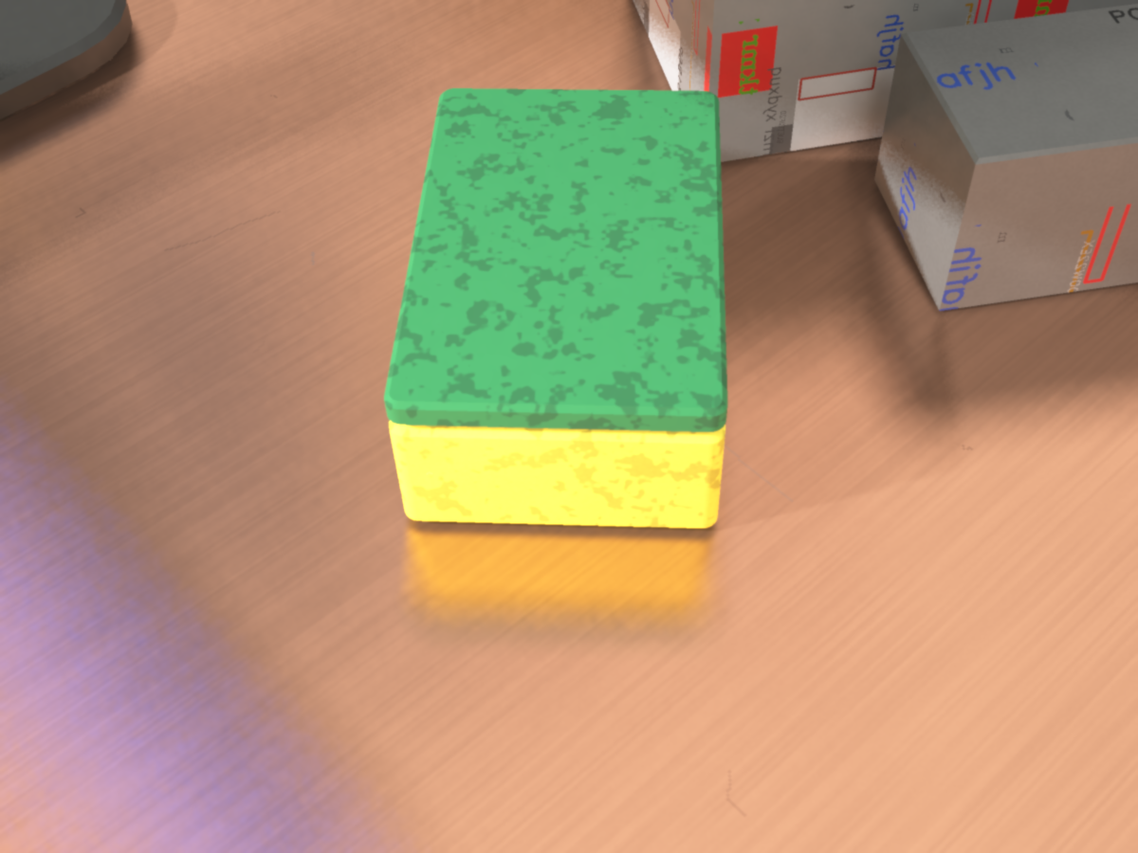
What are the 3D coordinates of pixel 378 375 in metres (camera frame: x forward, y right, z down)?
(0.281, -0.038, -0.010)

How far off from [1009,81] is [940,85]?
0.014 meters

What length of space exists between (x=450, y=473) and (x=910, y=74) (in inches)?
5.01

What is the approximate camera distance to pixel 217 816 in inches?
8.67

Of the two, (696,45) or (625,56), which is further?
(625,56)

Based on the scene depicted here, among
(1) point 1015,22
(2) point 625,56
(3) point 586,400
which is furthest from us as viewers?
(2) point 625,56

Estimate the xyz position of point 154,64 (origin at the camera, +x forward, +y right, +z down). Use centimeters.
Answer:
(35.3, -10.5, -9.2)

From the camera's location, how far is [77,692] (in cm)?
23.6

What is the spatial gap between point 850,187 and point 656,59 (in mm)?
66

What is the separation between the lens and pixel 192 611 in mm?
245

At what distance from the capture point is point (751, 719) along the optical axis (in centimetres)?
22.9

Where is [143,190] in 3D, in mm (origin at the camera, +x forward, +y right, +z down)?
(321, -98, -54)

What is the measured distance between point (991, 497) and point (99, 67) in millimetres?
240

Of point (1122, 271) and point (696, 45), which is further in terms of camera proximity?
point (696, 45)

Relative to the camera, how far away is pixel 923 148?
284mm

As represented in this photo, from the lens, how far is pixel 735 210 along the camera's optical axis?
311 millimetres

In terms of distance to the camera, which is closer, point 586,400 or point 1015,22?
point 586,400

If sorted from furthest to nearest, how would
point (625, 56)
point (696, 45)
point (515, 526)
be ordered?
point (625, 56)
point (696, 45)
point (515, 526)

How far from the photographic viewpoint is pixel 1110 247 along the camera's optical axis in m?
0.283

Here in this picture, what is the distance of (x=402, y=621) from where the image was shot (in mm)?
243

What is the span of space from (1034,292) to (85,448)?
7.62 inches

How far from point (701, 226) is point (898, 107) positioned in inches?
2.58

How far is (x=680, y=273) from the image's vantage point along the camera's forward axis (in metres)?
0.249
